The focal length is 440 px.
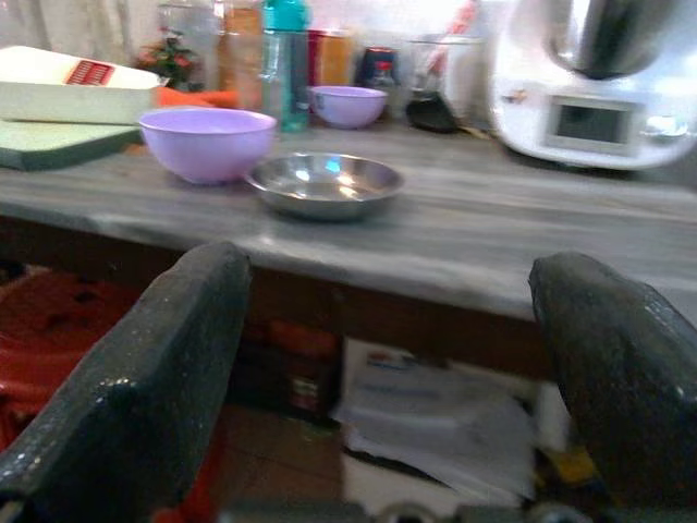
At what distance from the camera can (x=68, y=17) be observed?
103.2 centimetres

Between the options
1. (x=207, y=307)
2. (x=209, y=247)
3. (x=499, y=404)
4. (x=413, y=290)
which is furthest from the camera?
(x=499, y=404)

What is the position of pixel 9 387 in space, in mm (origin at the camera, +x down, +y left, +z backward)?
(184, 476, -615)

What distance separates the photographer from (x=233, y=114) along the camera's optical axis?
52.5 cm

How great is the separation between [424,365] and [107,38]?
1059mm

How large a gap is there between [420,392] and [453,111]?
0.55m

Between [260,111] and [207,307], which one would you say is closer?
[207,307]

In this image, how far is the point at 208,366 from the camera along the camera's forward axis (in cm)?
7.5

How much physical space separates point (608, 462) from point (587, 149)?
2.052 ft

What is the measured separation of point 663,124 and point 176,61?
84.2cm

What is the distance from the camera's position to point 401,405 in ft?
2.71

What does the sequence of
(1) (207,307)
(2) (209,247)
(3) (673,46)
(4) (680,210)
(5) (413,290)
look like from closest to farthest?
1. (1) (207,307)
2. (2) (209,247)
3. (5) (413,290)
4. (4) (680,210)
5. (3) (673,46)

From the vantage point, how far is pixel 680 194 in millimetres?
559

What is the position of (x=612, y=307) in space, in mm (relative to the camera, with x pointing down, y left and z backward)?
(9, -45, -75)

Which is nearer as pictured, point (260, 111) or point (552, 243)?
point (552, 243)

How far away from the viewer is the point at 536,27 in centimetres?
67.6

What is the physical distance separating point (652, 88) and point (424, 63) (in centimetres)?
40.0

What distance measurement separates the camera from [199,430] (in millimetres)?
72

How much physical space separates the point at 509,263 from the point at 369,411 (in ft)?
1.81

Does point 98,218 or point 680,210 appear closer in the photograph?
point 98,218

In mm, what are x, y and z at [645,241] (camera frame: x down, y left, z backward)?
(-13, -272, -403)

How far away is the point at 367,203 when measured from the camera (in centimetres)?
38.4

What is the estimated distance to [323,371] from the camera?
1054mm
